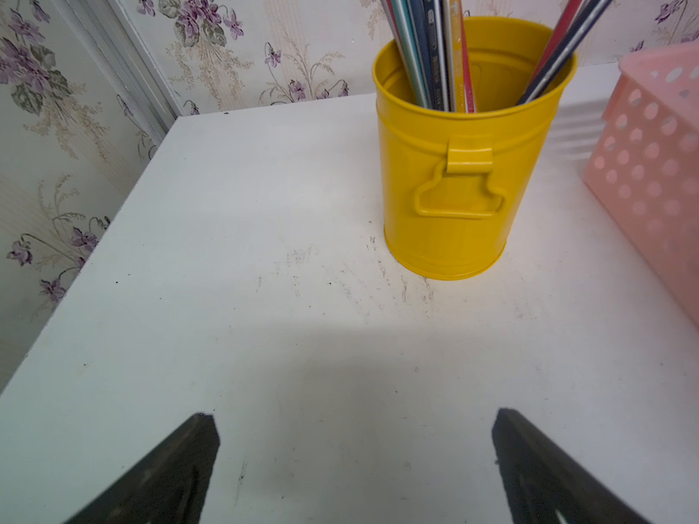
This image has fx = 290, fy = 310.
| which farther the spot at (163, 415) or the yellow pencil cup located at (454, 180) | spot at (163, 415) |
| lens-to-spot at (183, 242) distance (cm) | 26 |
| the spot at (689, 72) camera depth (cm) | 18 |
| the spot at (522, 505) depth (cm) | 8 |
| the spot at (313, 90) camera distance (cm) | 39 |
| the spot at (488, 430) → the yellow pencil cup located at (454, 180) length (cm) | 12 |
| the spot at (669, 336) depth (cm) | 16 |
